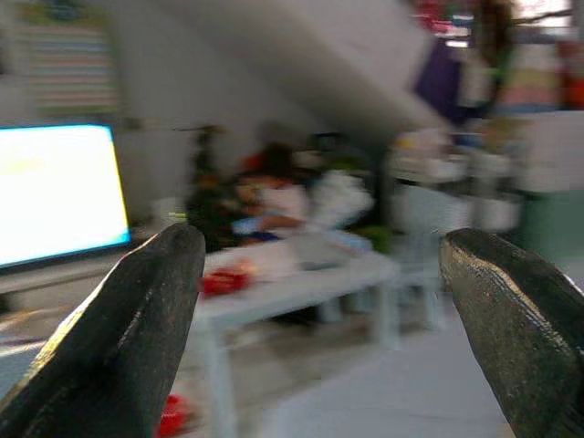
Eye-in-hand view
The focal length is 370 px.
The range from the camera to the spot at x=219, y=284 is 103.1 centimetres.
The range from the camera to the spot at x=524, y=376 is 6.7 centimetres.
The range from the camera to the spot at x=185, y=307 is 8.6 centimetres.
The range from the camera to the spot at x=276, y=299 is 101.2 centimetres.
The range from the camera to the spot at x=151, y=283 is 6.7 centimetres.
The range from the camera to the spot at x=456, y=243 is 8.9 centimetres.
